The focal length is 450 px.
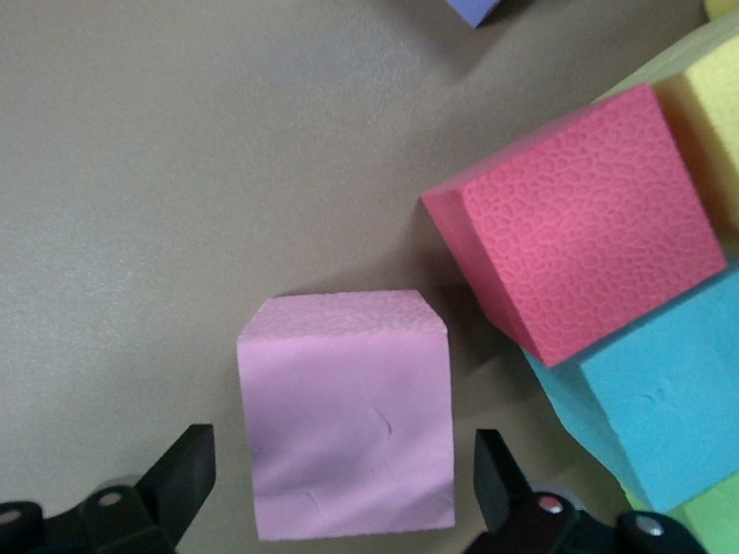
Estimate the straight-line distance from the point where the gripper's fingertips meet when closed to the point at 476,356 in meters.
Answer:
0.068

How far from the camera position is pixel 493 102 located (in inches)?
6.91

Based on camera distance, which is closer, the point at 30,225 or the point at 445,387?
the point at 445,387

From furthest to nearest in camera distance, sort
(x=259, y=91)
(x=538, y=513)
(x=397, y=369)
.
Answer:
(x=259, y=91) > (x=397, y=369) > (x=538, y=513)

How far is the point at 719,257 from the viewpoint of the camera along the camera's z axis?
12.6 cm

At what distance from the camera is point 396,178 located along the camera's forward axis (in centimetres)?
17.8

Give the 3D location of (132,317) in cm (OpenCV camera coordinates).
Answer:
(-9.7, 1.5, 18.0)

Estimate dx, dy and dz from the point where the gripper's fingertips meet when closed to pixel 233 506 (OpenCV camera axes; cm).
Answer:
(-5.1, 3.6, 3.1)

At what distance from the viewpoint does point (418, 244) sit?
18.2 centimetres

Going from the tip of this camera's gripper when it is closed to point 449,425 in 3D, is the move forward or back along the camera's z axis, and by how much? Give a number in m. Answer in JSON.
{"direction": "back", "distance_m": 0.033}

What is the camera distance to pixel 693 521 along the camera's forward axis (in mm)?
141

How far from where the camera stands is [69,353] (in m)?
0.180

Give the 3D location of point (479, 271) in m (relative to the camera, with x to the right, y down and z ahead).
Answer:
(0.035, -0.003, 0.149)

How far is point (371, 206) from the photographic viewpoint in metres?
0.179

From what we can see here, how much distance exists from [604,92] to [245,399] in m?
0.176

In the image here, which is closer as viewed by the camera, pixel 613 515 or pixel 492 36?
pixel 492 36

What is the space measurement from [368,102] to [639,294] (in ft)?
0.381

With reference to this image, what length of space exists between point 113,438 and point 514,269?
0.575 feet

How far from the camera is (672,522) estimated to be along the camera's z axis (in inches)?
3.79

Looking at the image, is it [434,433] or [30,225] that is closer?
[434,433]

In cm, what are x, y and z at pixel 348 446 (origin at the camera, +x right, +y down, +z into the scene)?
(-0.7, 4.8, 12.9)

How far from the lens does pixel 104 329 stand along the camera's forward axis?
18.0cm

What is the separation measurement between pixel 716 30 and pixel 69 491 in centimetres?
29.8

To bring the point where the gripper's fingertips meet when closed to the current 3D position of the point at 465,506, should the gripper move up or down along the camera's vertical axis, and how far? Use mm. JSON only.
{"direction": "down", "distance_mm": 40}

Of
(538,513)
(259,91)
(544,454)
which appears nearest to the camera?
(538,513)

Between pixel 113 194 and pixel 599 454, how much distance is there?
208 millimetres

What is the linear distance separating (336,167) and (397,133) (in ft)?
0.090
